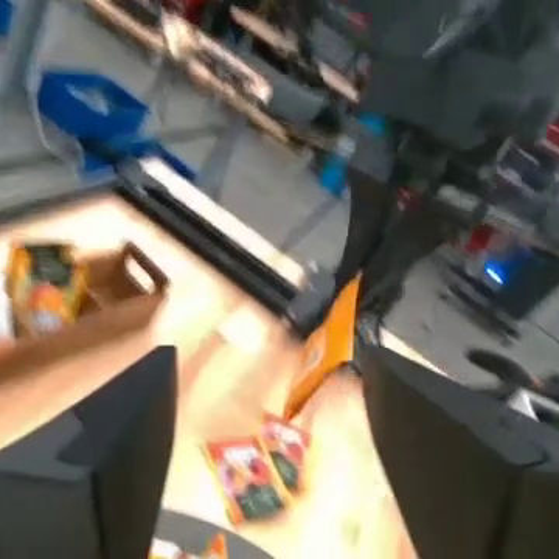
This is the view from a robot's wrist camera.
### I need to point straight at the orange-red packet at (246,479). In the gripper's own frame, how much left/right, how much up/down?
Right 0.5 cm, down 26.1 cm.

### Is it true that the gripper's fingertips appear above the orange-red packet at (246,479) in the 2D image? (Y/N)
Y.

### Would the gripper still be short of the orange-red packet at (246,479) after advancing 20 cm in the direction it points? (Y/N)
Y.

